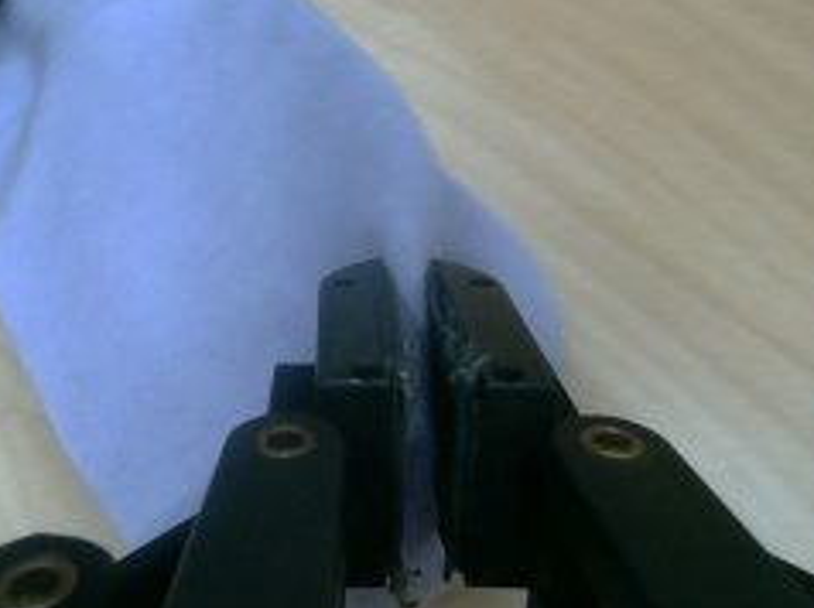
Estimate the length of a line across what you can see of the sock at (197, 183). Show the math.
Real span ~ 9.3 cm
Edge pixels: (2, 315), (373, 65)
Apparent span = sqrt((373 - 2)**2 + (315 - 65)**2) = 447 px
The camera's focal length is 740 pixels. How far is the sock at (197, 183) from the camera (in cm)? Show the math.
Distance from the camera = focal length * real span / apparent span = 740 * 9.3 / 447 = 15.4 cm
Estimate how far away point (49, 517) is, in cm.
14.1
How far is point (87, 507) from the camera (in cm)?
13.9
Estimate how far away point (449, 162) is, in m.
0.171
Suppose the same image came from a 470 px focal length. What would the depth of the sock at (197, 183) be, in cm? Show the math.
Distance from the camera = focal length * real span / apparent span = 470 * 9.3 / 447 = 9.8 cm
